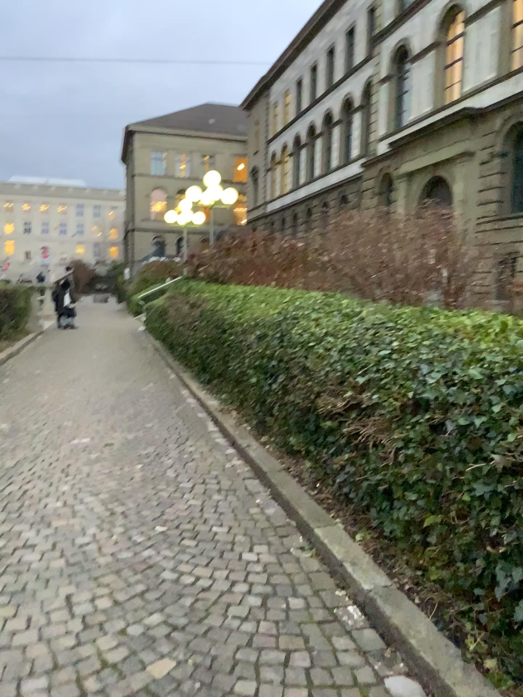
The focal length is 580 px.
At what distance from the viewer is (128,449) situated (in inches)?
190

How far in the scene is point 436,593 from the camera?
246 cm

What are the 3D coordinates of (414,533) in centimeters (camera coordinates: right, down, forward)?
(74, 93, 279)

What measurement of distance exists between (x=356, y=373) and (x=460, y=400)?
41.9 inches

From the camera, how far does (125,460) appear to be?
459 centimetres

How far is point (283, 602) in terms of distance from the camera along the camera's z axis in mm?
2646

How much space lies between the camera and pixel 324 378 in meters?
4.21

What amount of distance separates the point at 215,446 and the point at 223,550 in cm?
180

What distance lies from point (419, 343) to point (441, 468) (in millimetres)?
878

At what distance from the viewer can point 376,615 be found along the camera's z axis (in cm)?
247

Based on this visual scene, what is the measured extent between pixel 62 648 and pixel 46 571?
678 millimetres

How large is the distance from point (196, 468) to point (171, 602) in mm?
1824

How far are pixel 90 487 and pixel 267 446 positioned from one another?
1.45 metres

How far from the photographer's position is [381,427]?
3.32m

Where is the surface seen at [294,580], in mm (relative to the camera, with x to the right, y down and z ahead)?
(166, 1176, 2834)

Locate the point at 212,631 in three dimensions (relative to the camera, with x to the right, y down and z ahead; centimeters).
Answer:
(-20, 122, 241)

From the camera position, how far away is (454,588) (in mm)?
2393

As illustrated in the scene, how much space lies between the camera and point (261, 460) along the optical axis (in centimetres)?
455
